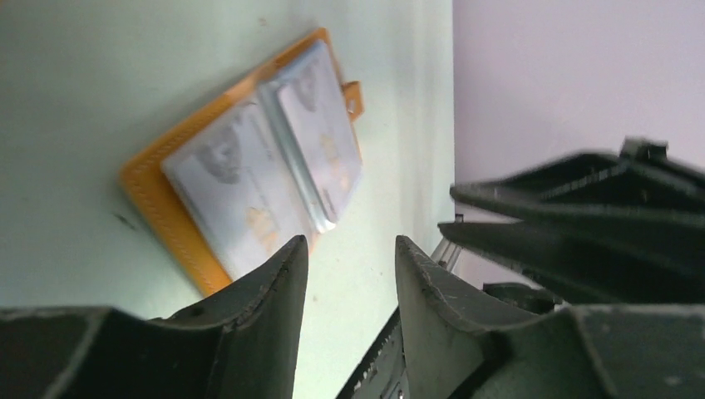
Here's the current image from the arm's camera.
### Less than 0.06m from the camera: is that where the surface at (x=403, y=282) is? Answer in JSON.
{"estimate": false}

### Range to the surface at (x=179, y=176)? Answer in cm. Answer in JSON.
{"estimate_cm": 12.5}

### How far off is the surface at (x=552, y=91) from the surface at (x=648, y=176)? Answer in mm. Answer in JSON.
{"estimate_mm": 547}

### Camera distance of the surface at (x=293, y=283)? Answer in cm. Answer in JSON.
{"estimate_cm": 10.8}

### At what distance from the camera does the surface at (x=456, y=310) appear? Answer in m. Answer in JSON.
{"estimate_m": 0.072}

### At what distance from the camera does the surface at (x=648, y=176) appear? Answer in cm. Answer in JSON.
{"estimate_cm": 15.7}

